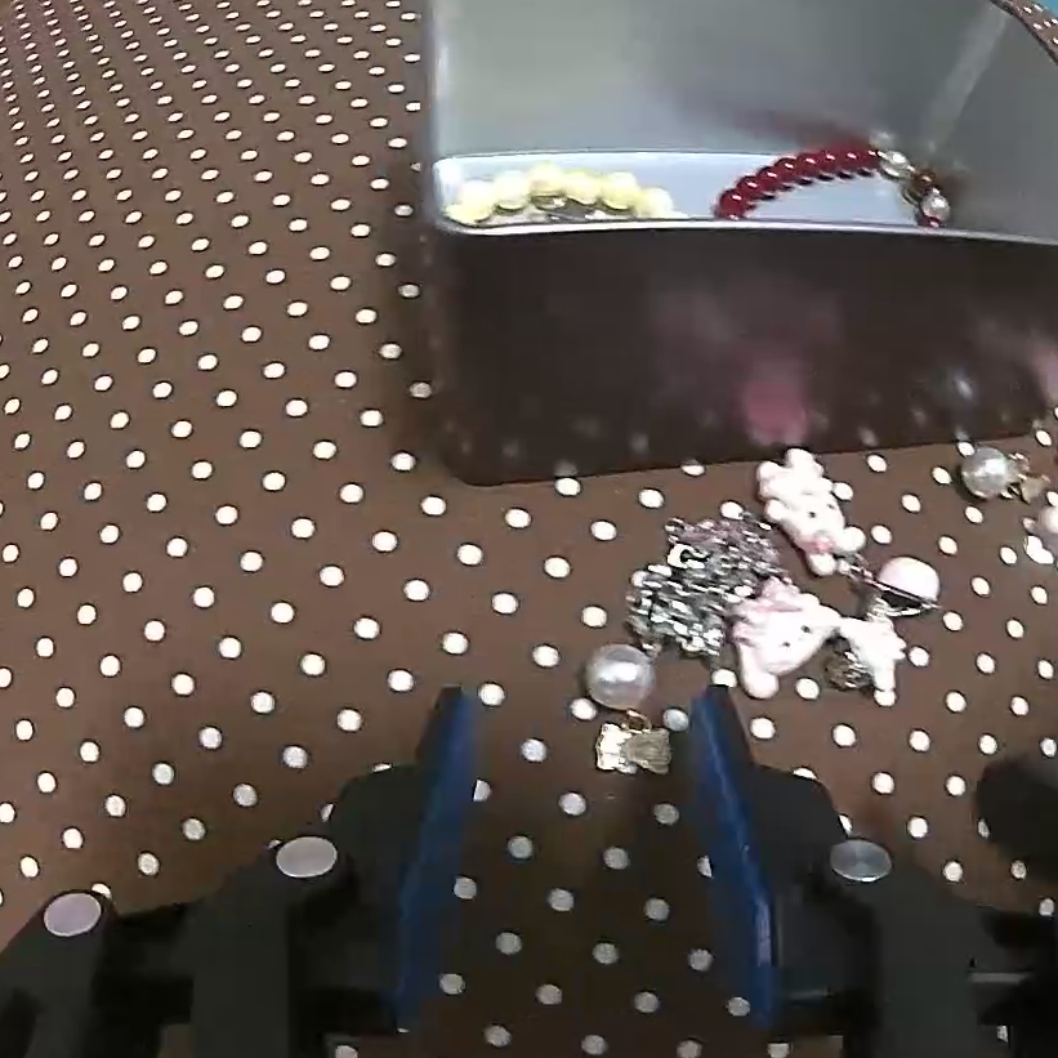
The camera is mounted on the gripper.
If the pearl charm near 617,673 rolls and bumps the small pink charm near 781,626, does the small pink charm near 781,626 get pushed left or right as the camera sees it?
Answer:
Right.
Which of the small pink charm near 781,626 or the metal box near 825,318 would throw a shadow covering less area if both stood equally far from a single light?
Answer:
The small pink charm.
If the small pink charm near 781,626 were pushed sideways until it fit snugly against the pearl charm near 617,673, which way would it travel in the photo, left or right?
Answer:
Left.
Taking max over x of the image's centre point and the metal box near 825,318, which would be picked, the centre or the object?
Answer:
The object.
